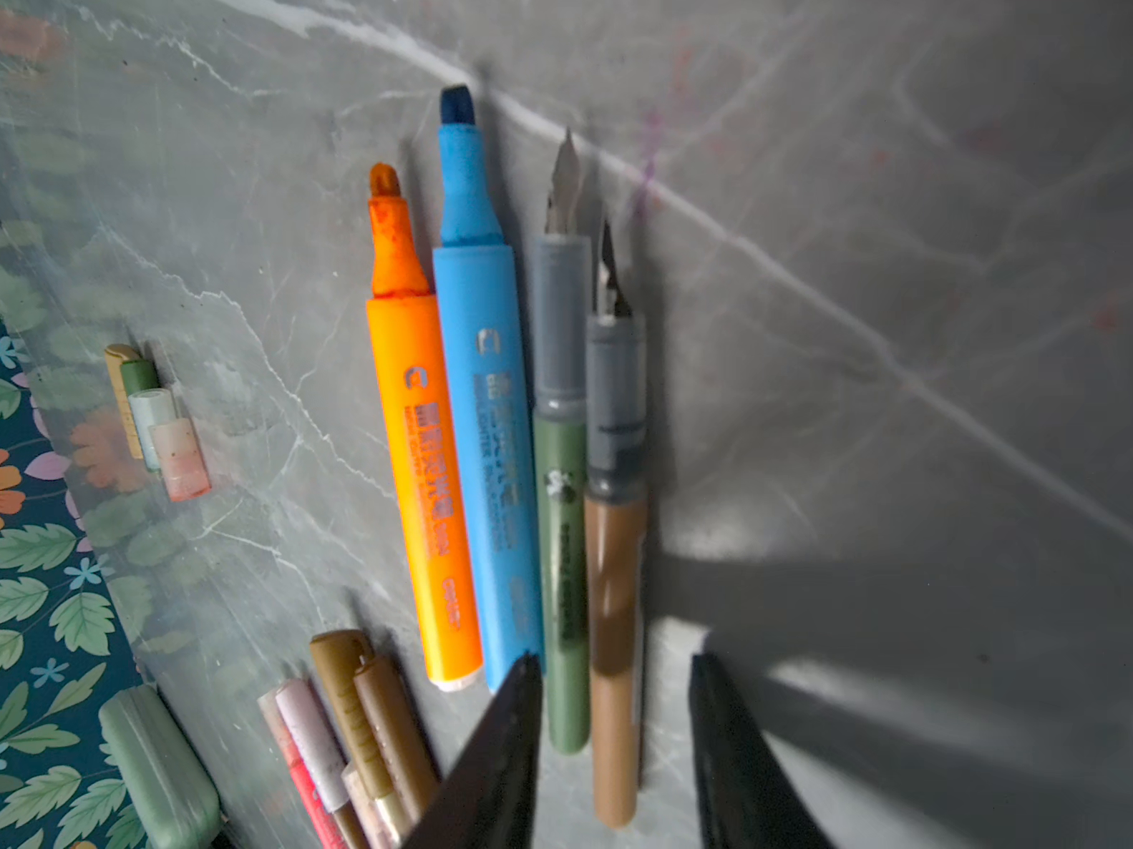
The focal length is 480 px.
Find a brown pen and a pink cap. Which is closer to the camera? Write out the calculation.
Brown pen: pixel (615, 335), depth ≈ 7.9 cm
Pink cap: pixel (172, 435), depth ≈ 23.1 cm
Compare the depths: 7.9 < 23.1
Closer to the camera: brown pen
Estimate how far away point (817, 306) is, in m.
0.070
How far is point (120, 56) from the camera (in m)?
0.182
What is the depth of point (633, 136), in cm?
7.8
